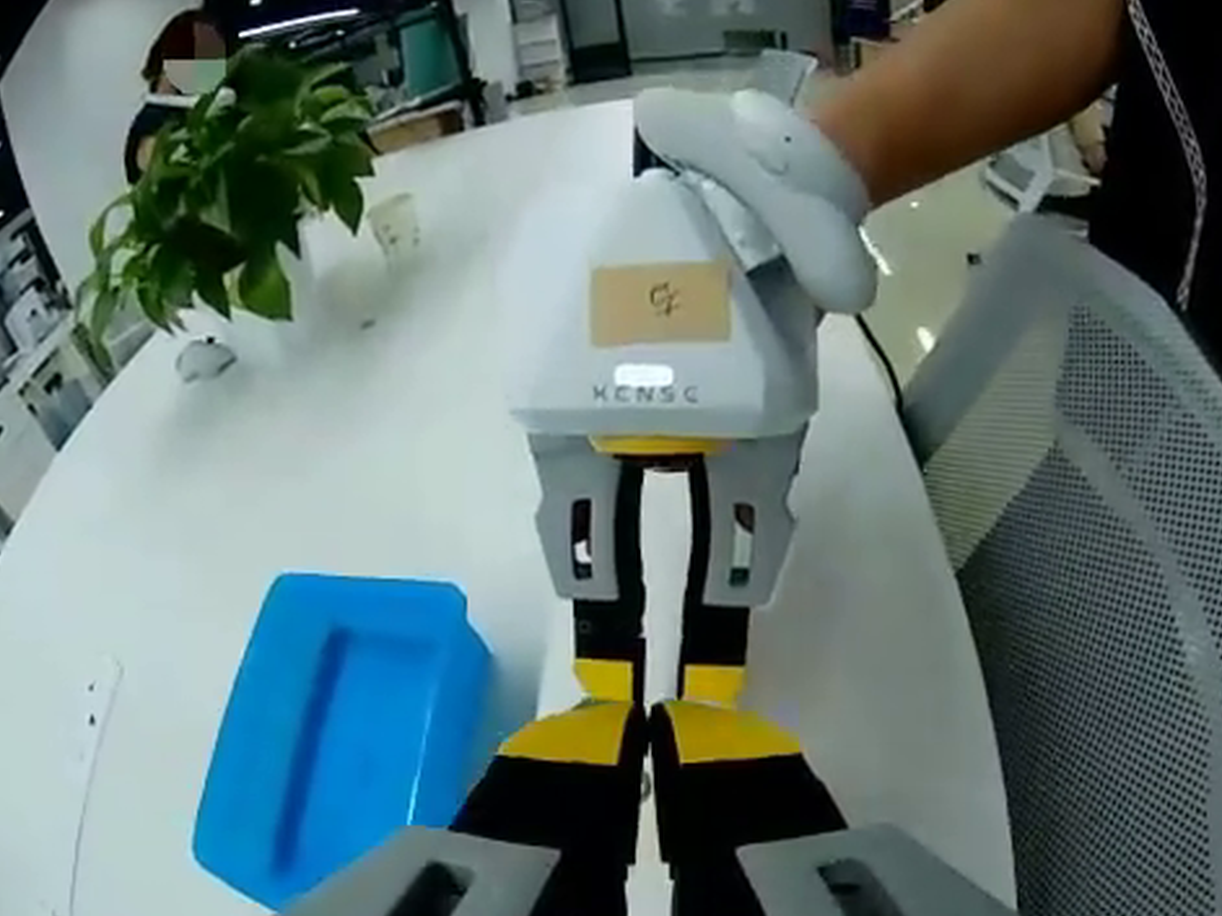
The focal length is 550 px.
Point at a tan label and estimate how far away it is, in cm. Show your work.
Pixel: (675, 302)
Edges: (590, 307), (727, 300)
Size in the image = √((727 - 590)² + (307 - 300)²) = 137 px
Physical size ≈ 3.1 cm
Depth = focal length · physical size / size in the image = 550 · 3.1 / 137 = 12.4 cm
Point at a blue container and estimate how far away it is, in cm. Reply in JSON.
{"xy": [359, 691], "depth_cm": 24.3}
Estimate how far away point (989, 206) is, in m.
2.375
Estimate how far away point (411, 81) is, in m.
1.273
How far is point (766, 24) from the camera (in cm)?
471.6
